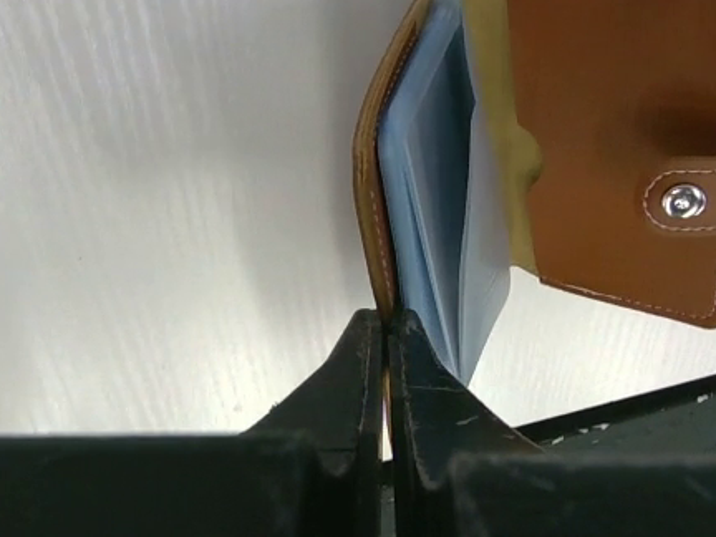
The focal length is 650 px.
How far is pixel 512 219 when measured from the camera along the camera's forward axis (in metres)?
0.190

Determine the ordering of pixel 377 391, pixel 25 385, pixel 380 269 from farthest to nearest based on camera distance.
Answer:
pixel 25 385 → pixel 380 269 → pixel 377 391

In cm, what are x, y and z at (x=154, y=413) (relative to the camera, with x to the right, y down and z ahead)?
(-6.7, 4.8, 22.0)

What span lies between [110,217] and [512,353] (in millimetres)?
155

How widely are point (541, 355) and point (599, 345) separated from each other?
2.7 cm

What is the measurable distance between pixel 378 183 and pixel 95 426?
14.6 cm

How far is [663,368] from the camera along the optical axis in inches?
11.25

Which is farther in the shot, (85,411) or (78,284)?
(85,411)

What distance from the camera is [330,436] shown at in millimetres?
79

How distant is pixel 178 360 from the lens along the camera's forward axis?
0.693 ft

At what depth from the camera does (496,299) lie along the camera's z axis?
18.9 centimetres

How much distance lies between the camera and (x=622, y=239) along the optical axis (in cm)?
17.4

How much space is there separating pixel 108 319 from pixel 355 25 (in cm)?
11.2

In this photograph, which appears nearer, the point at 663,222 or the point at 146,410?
the point at 663,222

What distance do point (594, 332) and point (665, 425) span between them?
3.30 inches

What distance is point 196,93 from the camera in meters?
0.167

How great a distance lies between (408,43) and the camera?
0.143m

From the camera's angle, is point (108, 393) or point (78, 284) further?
point (108, 393)

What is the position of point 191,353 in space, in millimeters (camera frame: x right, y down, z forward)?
(-53, 27, 211)

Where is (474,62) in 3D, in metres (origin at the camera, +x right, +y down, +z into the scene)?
(0.030, -0.052, 0.160)

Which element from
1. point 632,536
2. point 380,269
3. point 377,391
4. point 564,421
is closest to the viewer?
point 632,536

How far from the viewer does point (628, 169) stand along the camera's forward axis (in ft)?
0.535

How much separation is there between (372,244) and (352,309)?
3.67 inches
